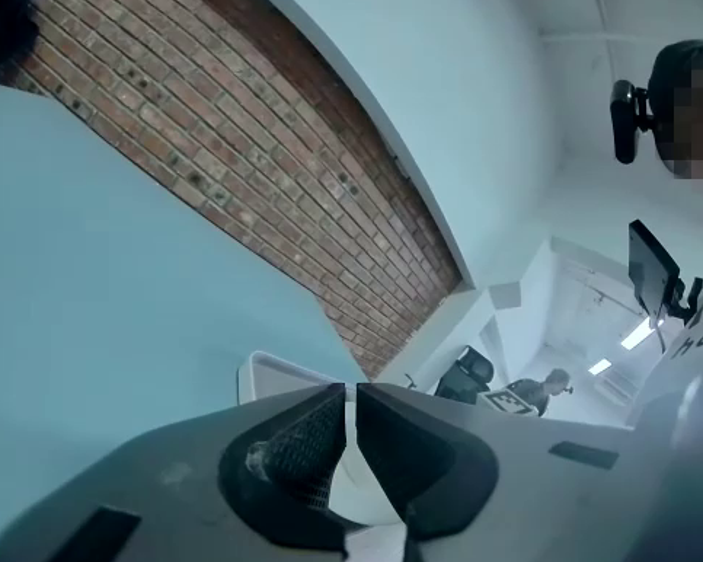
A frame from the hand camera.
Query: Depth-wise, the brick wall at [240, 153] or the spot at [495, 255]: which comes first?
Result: The brick wall at [240, 153].
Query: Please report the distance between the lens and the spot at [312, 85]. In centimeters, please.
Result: About 59.4 cm.
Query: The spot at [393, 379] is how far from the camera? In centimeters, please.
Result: About 145.3 cm.
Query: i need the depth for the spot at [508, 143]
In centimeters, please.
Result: About 99.1 cm.
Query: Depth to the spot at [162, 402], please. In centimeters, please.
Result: About 14.0 cm.
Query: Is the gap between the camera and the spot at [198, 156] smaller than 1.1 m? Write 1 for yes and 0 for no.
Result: 1
